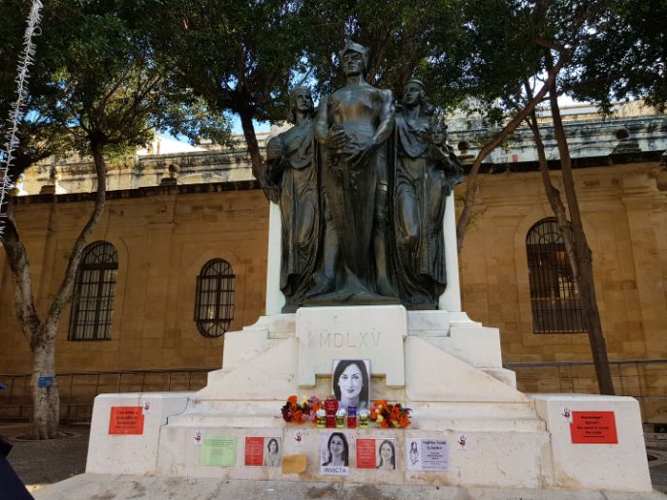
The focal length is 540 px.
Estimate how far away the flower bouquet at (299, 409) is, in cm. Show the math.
Endpoints: (281, 407), (322, 407)
True size ≈ 27.8 cm
Size in the image = 322 - 281 = 41 px
Depth = focal length * true size / size in the image = 540 * 27.8 / 41 = 366.1 cm
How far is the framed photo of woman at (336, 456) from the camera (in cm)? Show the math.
Endpoints: (335, 431), (334, 475)
True size ≈ 28.0 cm
Size in the image = sqrt((335 - 334)^2 + (475 - 431)^2) = 44 px
Depth = focal length * true size / size in the image = 540 * 28.0 / 44 = 343.6 cm
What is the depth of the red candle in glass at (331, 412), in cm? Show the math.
Endpoints: (331, 396), (331, 428)
True size ≈ 21.3 cm
Size in the image = 428 - 396 = 32 px
Depth = focal length * true size / size in the image = 540 * 21.3 / 32 = 359.4 cm
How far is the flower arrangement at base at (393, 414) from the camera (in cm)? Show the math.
Endpoints: (370, 410), (411, 417)
True size ≈ 27.5 cm
Size in the image = sqrt((411 - 370)^2 + (417 - 410)^2) = 42 px
Depth = focal length * true size / size in the image = 540 * 27.5 / 42 = 353.6 cm
